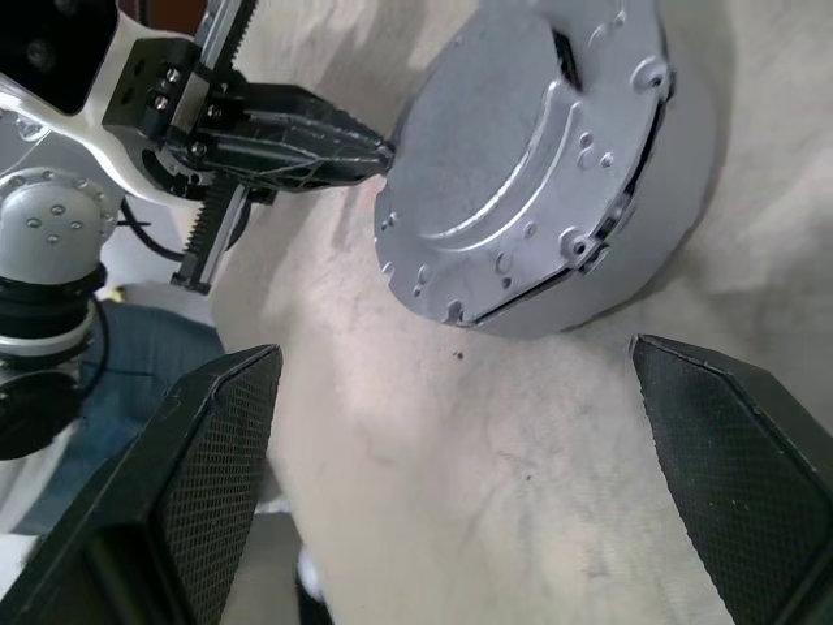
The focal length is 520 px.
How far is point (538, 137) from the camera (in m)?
0.109
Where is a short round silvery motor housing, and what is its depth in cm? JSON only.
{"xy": [551, 175], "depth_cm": 11.0}
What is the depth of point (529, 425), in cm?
14.9
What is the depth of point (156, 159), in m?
0.179
